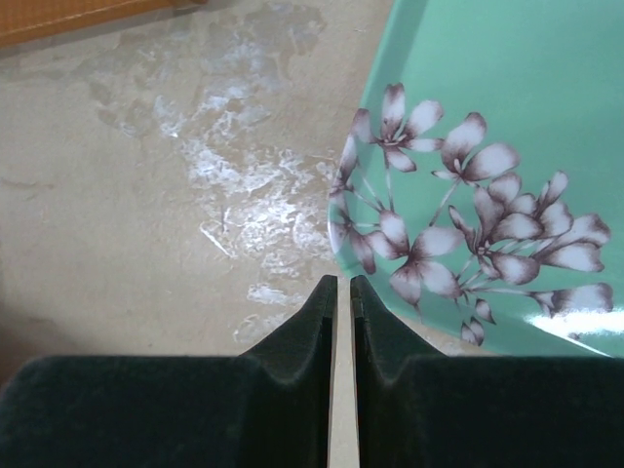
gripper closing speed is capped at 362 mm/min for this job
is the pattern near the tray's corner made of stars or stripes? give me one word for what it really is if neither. flowers
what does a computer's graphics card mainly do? it handles the work of drawing images and video for the screen.
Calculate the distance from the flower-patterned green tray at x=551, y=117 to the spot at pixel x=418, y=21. 7.1 cm
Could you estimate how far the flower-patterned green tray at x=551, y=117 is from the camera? 17.3 cm
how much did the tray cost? can't tell from a photo
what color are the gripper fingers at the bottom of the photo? the gripper fingers are black.
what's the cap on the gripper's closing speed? 362 mm/min
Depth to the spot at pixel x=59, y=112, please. 23.3 cm
